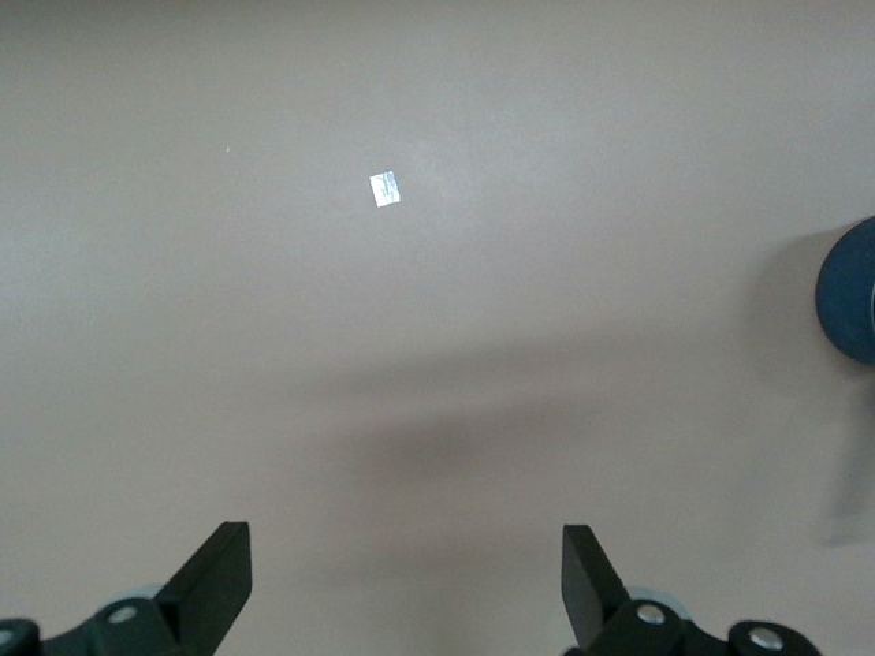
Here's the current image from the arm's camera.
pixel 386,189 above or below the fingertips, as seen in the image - above
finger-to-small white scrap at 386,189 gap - 42.4 centimeters
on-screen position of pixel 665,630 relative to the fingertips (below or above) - below
